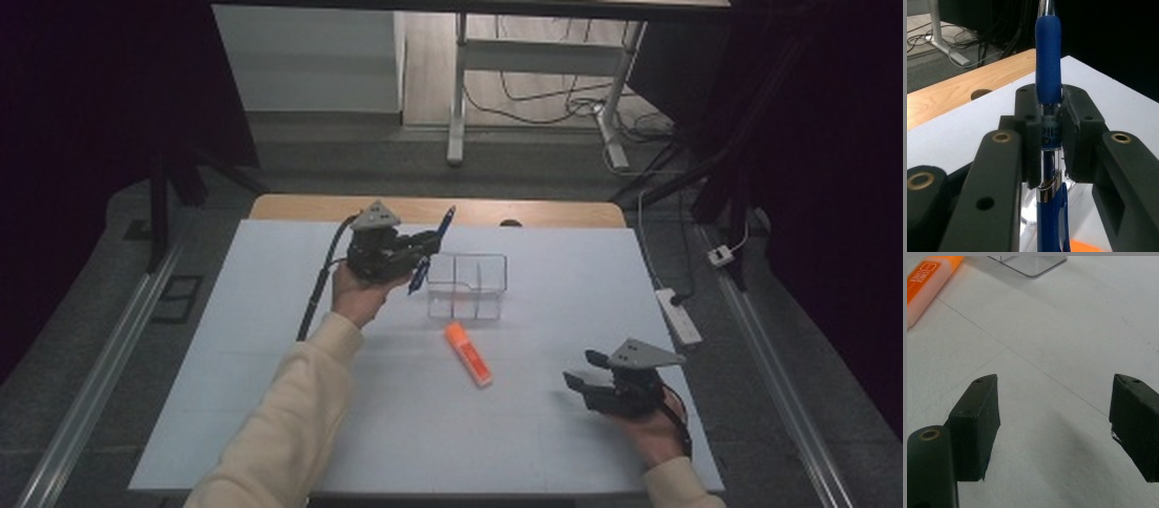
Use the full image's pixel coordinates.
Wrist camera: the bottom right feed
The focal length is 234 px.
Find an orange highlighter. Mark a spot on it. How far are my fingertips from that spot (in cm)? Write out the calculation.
Where the fingertips would meet: at (1052, 392), depth ≈ 11.2 cm
Orange highlighter: at (920, 285), depth ≈ 18.3 cm
Forward = object depth − fingertip depth = 18.3 − 11.2 = 7.1 cm
Right of the fingertips ≈ -9.9 cm
Down from the fingertips ≈ -8.1 cm
Straight-line distance = √(forward² + right² + down²) = √(7.1² + (-9.9)² + (-8.1)²) = 14.6 cm
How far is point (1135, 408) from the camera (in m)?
0.078
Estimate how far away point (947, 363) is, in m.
0.158
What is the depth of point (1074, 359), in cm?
16.3
